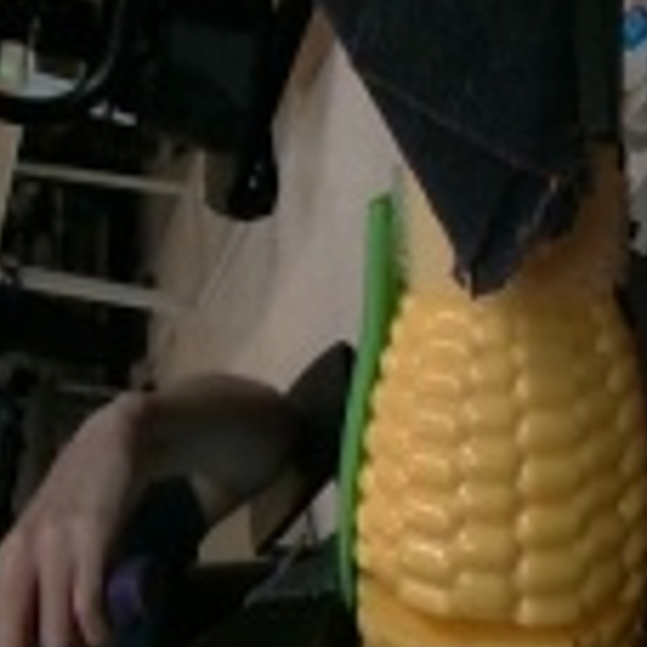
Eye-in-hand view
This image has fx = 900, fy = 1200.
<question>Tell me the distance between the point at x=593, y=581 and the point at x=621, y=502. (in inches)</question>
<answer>0.3in</answer>
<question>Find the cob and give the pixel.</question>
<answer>x=507, y=513</answer>
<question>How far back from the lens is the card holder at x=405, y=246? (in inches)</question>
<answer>Card holder not visible</answer>
